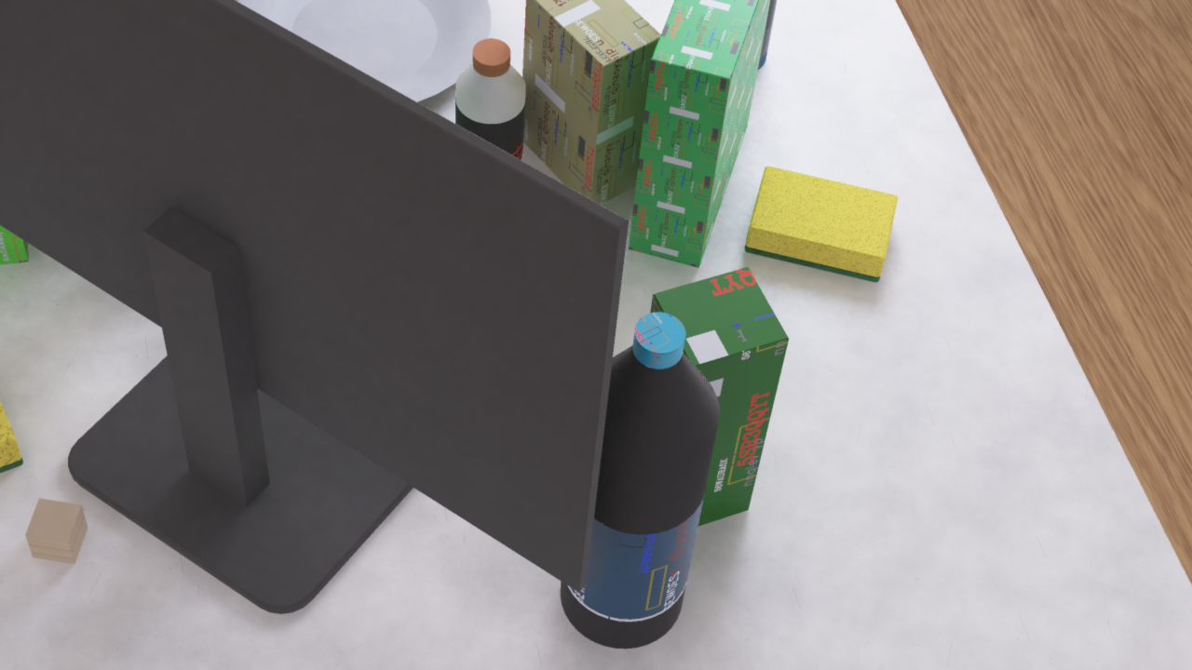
- farther of the sponge at pixel (821, 223) and the monitor at pixel (308, 292): sponge
- line length the monitor at pixel (308, 292) to the cube at pixel (57, 530) (meters): 0.3
- depth of the bottle at pixel (646, 489) (meters): 1.2
- the cube at pixel (57, 530) depth (meters): 1.3
- nearer to lens (the spot at (54, 179) / the spot at (604, 6)): spot at (54, 179)
- distance from camera to the spot at (1183, 504) (meters): 2.5
- closest between the spot at (738, 353) and the spot at (966, 99): spot at (738, 353)
- more distant: the spot at (905, 157) or the spot at (166, 531): spot at (905, 157)
